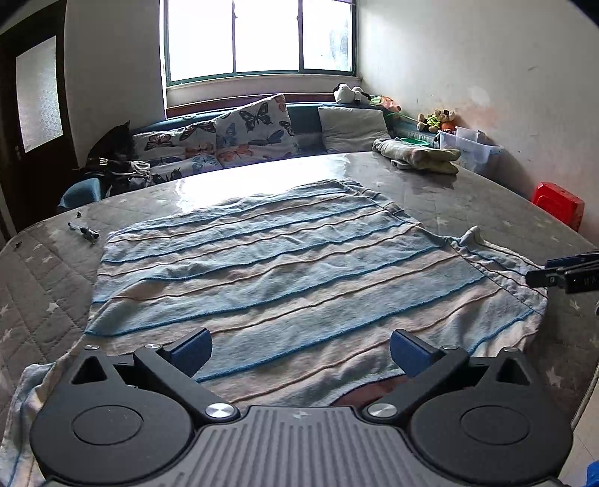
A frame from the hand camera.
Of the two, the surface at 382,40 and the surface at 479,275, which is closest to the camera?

the surface at 479,275

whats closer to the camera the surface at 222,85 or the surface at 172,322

the surface at 172,322

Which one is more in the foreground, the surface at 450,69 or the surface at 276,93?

the surface at 450,69

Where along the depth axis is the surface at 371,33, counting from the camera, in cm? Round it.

about 215 cm

